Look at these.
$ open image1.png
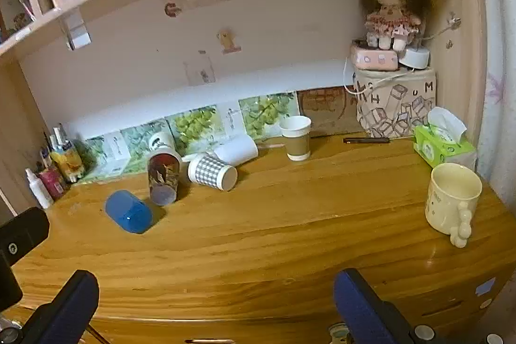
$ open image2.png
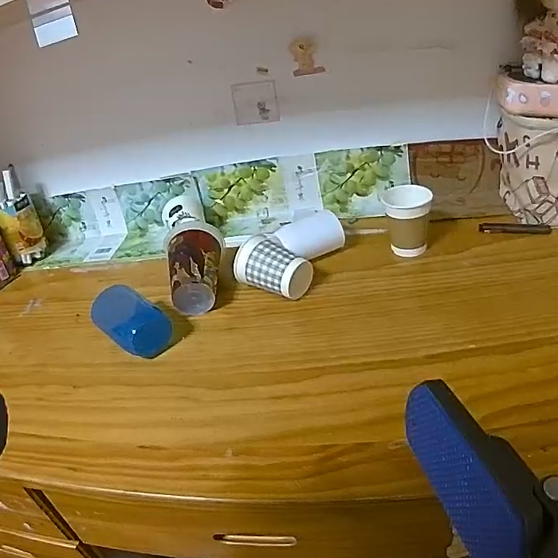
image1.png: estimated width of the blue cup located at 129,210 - 6.7 centimeters.
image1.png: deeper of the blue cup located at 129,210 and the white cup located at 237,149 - The white cup.
